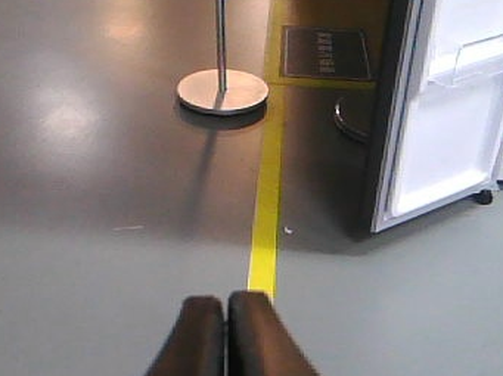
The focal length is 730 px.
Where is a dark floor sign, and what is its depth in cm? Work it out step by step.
Location: (317, 52)
Opposite edges: (284, 51), (366, 55)
Size in the image = √((366 - 284)² + (55 - 51)²) = 82 px
Actual size ≈ 27.6 cm
Depth = focal length × actual size / size in the image = 730 × 27.6 / 82 = 245.7 cm
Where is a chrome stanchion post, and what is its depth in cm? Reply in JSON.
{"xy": [216, 92], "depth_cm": 213.5}
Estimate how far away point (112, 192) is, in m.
1.740
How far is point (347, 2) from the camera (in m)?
2.901
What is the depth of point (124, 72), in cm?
231.5
